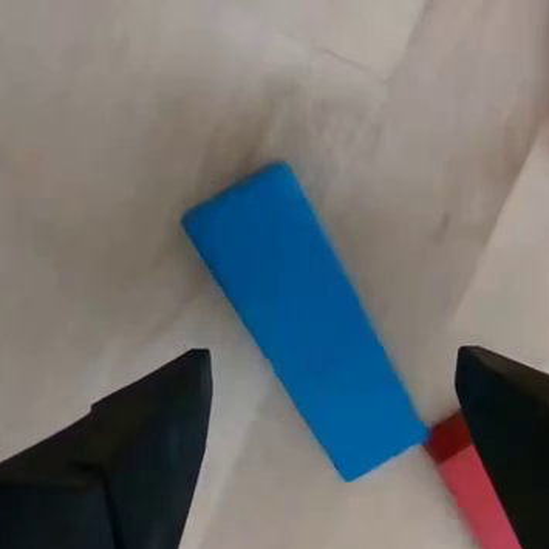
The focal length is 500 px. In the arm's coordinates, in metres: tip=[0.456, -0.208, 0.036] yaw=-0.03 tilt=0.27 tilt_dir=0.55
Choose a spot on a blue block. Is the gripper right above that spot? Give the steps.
Blue block: pixel (303, 319)
Where the gripper would land: (309, 334)
Gap right in the picture ≈ -0.002 m
Gap up in the picture ≈ 0.005 m
Picture right, in the arm's axes = (cos(yaw), sin(yaw)) = (cos(-0.03), sin(-0.03)) = (1.000, -0.030)
Picture up, in the arm's axes = (-sin(yaw), cos(yaw)) = (0.030, 1.000)
Move = gap right * picture right + gap up * picture up = -0.002 * (1.000, -0.030) + 0.005 * (0.030, 1.000) = (-0.002, 0.005) m
Goal = tip + move = (0.456, -0.208) + (-0.002, 0.005) = (0.454, -0.203) m
Distance to move = sqrt((-0.002)^2 + 0.005^2) = 0.005 m
Lined up (within 0.02 m)? 0.005 < 0.02, so yes
